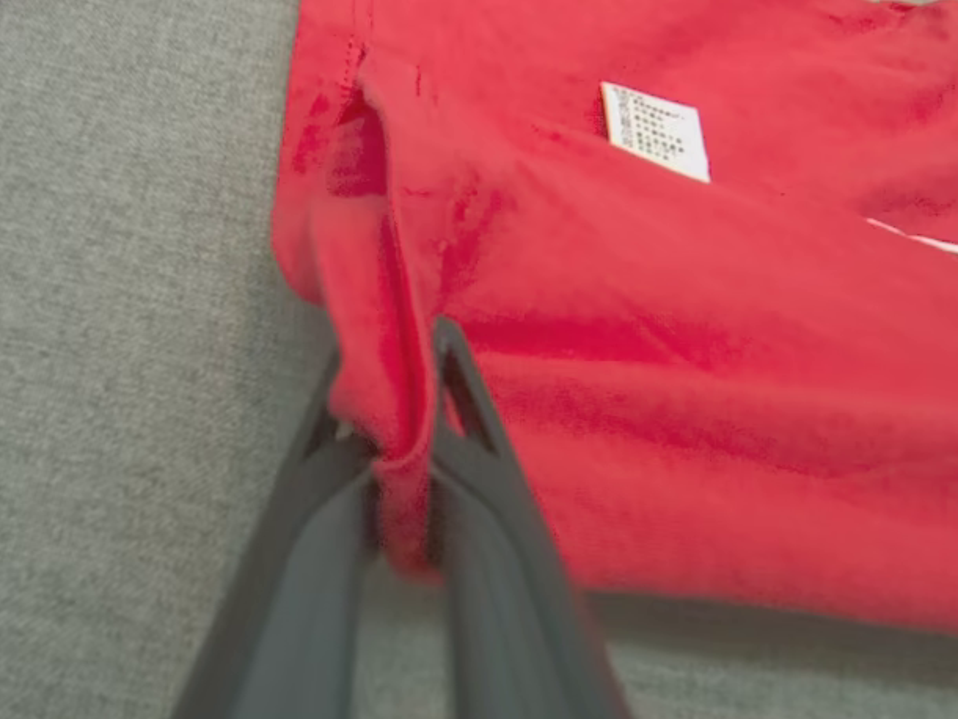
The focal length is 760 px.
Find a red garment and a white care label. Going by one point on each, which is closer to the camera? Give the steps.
Red garment: pixel (840, 423), depth ≈ 14.1 cm
White care label: pixel (652, 124), depth ≈ 18.8 cm
Compare the depths: 14.1 < 18.8
Closer: red garment
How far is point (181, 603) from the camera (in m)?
0.114
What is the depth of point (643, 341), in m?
0.140
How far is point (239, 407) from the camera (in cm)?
13.0
